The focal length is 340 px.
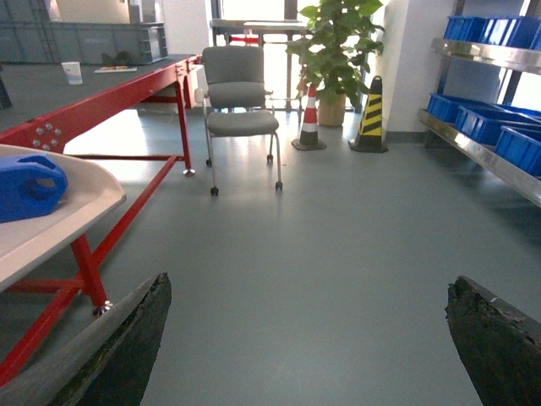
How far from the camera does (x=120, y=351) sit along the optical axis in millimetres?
72

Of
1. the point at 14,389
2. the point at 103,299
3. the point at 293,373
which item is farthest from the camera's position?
the point at 103,299

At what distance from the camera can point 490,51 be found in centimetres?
209.8

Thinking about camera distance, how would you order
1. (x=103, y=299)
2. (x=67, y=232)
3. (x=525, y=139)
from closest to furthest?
(x=67, y=232)
(x=103, y=299)
(x=525, y=139)

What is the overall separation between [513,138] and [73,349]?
2407 millimetres

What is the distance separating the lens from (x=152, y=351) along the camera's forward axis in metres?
0.088

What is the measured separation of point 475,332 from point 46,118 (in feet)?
4.057

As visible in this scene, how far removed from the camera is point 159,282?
9.2cm

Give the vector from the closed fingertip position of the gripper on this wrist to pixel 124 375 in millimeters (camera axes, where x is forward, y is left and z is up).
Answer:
(-26, 43, -14)

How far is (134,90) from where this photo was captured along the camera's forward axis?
1.624 m

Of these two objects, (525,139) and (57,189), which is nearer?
(57,189)

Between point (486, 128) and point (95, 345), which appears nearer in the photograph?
point (95, 345)

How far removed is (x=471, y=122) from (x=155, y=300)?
8.975ft

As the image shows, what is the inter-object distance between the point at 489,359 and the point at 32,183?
1.105 ft

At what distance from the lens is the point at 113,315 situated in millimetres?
79

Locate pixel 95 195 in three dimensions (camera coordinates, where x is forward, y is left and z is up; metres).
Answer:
(0.320, 0.170, 0.013)

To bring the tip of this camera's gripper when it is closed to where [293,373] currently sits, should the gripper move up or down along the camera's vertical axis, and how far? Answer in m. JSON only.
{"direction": "down", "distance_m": 0.555}

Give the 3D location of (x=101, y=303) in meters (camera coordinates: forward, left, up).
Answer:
(1.390, 0.715, -0.387)

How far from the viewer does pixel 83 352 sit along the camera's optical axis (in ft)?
0.221

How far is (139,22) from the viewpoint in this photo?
79.86 inches

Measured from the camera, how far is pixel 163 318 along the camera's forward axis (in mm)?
96

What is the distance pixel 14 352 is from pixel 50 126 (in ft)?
2.367

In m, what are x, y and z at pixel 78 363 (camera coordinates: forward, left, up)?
(0.064, 0.038, -0.029)

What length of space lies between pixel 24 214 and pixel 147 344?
0.888 ft

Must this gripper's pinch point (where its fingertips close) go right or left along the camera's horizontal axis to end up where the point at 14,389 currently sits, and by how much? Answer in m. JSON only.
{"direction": "left", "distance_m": 0.054}

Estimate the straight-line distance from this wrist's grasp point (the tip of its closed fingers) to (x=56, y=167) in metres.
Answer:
0.296

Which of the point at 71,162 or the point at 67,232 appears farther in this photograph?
the point at 71,162
